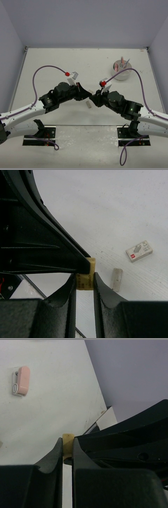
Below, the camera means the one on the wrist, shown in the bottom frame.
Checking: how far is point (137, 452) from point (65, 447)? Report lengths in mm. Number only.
72
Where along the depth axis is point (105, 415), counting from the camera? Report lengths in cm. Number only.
67.4
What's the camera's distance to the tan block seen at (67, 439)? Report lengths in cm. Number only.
14.0
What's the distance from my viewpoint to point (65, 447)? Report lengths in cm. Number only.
13.7
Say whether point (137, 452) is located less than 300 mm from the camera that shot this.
yes
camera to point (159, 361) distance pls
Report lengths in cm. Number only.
56.0
